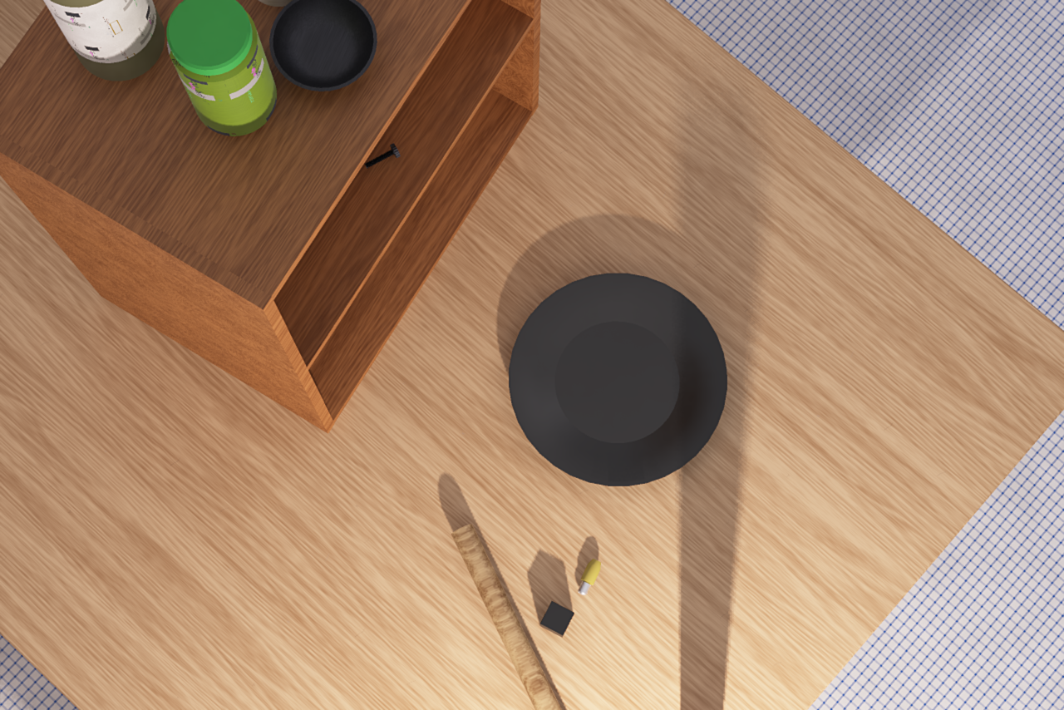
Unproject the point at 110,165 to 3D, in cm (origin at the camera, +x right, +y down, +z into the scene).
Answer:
(-34.7, -15.7, 155.4)

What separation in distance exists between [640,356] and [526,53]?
35.3 cm

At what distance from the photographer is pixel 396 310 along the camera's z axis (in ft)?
6.764

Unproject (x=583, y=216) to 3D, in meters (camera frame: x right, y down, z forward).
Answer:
(0.058, -0.154, 2.101)

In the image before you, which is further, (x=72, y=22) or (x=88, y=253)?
(x=88, y=253)

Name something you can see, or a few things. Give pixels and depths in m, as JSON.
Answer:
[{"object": "bolt", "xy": [384, 156], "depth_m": 1.820}, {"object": "jar", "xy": [222, 65], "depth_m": 1.420}]

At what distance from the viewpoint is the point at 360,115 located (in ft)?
5.134

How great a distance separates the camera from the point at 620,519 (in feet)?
6.638

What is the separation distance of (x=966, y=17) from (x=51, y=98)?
1.685m

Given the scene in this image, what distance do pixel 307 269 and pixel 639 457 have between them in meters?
0.443

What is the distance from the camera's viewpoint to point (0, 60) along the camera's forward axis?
2140 millimetres

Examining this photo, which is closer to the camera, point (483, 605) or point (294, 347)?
point (294, 347)

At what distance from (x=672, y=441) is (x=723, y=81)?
0.424 metres

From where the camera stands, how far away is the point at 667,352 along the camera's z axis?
2.062 metres

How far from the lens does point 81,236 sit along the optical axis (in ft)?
5.700

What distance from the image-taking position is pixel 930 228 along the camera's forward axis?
6.891 feet

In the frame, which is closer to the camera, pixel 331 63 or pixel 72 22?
pixel 72 22

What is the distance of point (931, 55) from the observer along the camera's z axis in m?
2.831
